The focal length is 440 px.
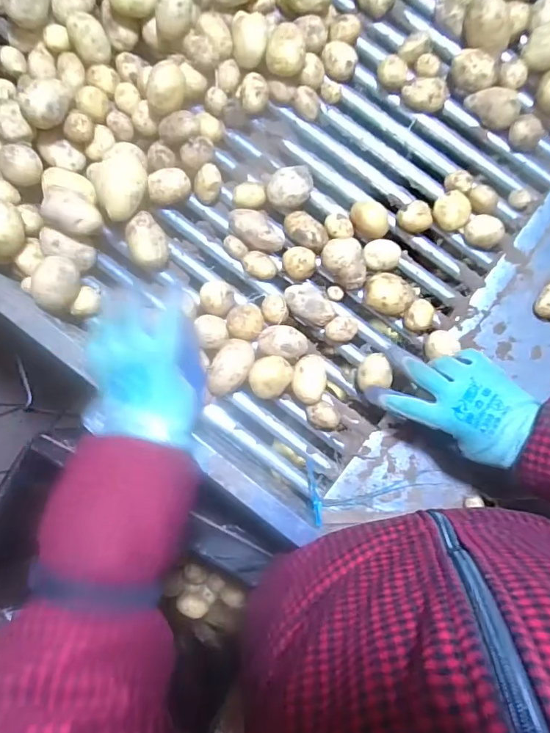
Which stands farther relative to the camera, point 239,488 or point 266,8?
point 266,8

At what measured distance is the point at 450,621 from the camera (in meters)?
0.209

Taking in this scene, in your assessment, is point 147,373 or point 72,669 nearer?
point 72,669

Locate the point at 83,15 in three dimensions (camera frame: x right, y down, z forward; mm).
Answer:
(-210, -386, 483)

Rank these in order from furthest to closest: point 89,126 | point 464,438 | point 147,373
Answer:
point 89,126 → point 464,438 → point 147,373

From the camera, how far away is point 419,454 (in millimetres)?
510

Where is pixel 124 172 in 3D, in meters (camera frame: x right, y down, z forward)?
(-0.156, -0.201, 0.457)

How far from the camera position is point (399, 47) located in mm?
522

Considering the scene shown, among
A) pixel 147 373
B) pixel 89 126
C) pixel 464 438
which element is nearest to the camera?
pixel 147 373

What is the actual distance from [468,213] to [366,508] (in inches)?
13.81

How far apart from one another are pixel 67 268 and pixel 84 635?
0.345 metres

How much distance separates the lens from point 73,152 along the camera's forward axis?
0.506 m

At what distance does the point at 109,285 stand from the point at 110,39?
282mm

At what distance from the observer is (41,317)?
0.481 meters

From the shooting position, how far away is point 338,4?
1.743 ft

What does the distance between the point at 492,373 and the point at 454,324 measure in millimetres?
100

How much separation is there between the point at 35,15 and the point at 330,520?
63.6 cm

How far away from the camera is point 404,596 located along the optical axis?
259mm

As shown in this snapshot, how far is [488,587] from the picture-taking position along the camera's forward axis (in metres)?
0.228

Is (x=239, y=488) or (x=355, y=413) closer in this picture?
(x=239, y=488)

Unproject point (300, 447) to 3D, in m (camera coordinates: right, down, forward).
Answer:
(0.029, 0.094, 0.514)

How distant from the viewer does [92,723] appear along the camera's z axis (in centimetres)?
27.2

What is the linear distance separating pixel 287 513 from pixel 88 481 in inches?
8.42
